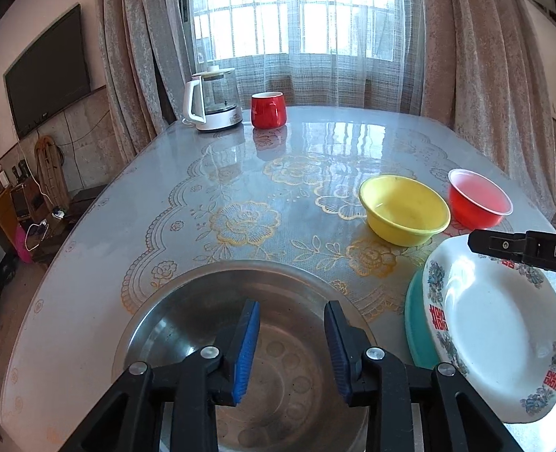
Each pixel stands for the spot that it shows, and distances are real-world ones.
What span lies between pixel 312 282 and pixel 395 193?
0.209 m

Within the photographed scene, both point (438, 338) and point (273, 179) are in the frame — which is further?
point (273, 179)

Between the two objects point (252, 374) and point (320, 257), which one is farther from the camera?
point (320, 257)

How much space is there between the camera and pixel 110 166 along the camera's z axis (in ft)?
4.049

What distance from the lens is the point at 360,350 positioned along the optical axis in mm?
75

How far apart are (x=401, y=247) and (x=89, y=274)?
0.405 meters

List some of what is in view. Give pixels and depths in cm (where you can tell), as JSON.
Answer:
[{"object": "TV", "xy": [47, 69]}, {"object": "table", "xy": [222, 187], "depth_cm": 37.7}, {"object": "steel plate", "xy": [198, 322], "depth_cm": 18.0}, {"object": "red mug", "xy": [267, 109], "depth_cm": 53.6}, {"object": "glass kettle", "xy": [213, 100]}, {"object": "teal plate", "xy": [415, 322], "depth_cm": 17.0}]

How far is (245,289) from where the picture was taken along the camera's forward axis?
185 mm

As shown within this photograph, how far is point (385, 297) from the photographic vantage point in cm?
20.9

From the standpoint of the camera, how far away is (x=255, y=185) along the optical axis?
0.372 meters

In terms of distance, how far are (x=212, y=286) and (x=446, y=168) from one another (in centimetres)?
49.8

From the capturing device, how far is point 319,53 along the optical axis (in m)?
0.840

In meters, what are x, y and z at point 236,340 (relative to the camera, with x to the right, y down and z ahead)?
(-0.016, 0.042, 0.082)

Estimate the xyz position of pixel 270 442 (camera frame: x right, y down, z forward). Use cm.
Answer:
(-0.8, 15.2, 12.0)

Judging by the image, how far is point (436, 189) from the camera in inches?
13.73

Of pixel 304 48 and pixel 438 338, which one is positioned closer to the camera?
pixel 438 338

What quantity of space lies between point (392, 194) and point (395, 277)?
0.424 ft

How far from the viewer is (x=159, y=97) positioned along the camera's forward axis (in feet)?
2.782
